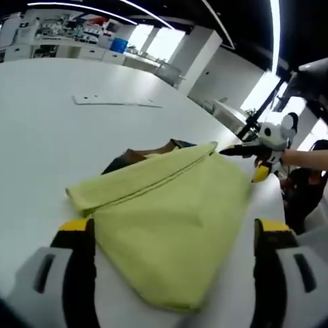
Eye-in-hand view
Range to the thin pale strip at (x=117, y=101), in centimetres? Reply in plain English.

The thin pale strip at (x=117, y=101) appears at a camera distance of 34.1 cm.

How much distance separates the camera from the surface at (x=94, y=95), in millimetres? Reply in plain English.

The camera sees the surface at (x=94, y=95) at a depth of 311 mm.

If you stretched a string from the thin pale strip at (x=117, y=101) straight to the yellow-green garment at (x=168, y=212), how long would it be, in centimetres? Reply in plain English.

The yellow-green garment at (x=168, y=212) lies at a distance from the thin pale strip at (x=117, y=101) of about 30.9 cm.

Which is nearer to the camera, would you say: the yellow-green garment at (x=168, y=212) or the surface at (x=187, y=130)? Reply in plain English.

Of the yellow-green garment at (x=168, y=212) and the surface at (x=187, y=130), the camera is closer to the yellow-green garment at (x=168, y=212).

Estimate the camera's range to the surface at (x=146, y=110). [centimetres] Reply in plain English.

The surface at (x=146, y=110) sits 38.6 cm from the camera.

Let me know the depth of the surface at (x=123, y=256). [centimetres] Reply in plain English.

The z-distance from the camera to the surface at (x=123, y=256) is 11.2 cm.

